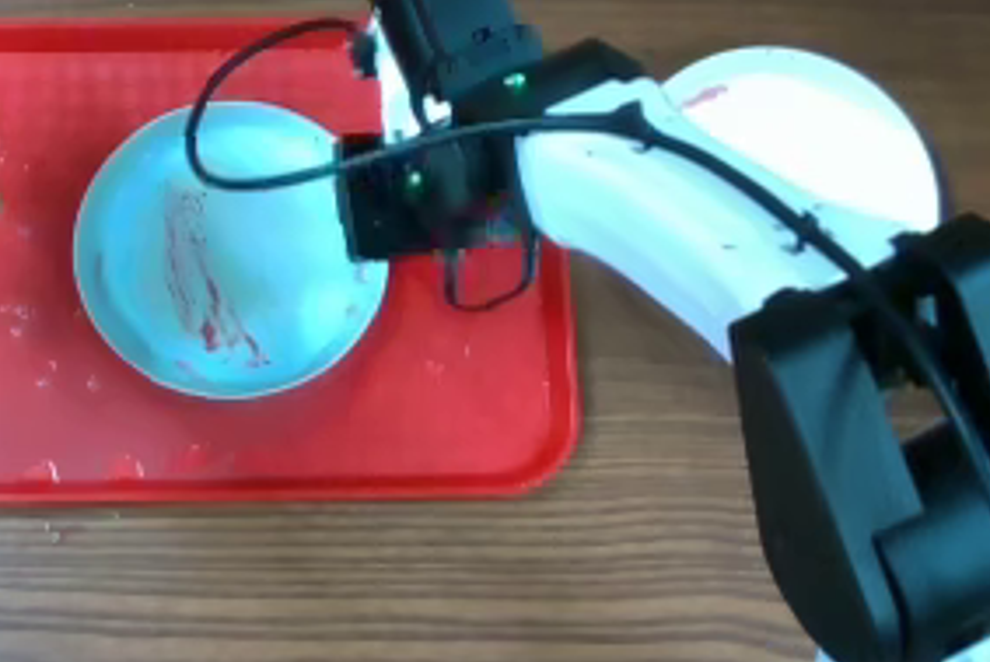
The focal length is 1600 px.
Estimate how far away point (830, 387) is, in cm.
48.8
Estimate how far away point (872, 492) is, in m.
0.491
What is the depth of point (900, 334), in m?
0.529
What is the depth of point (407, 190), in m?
0.826
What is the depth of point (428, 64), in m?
0.759
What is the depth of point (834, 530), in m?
0.489
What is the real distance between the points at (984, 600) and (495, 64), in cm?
33.3
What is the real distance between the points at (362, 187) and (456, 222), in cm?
6.1
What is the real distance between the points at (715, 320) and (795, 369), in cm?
7.7
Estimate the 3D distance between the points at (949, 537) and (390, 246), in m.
0.390
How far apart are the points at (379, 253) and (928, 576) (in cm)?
39.1
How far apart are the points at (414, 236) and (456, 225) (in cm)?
3.8
